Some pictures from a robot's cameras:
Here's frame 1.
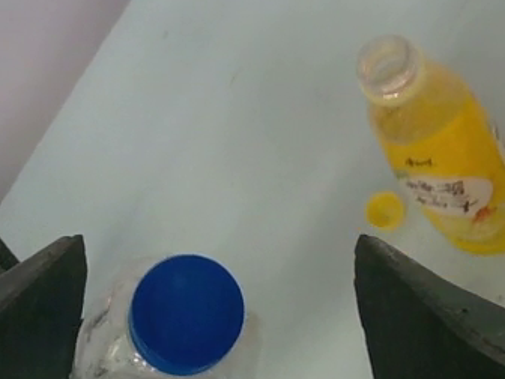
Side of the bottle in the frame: right.
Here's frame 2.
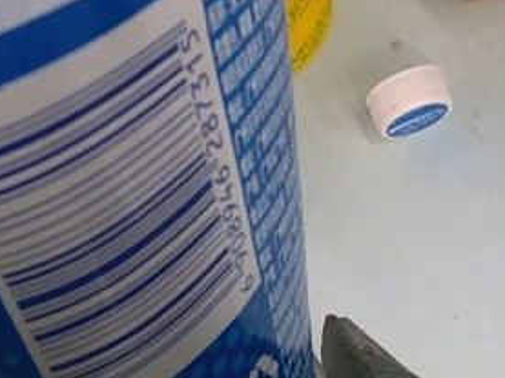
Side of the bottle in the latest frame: left.
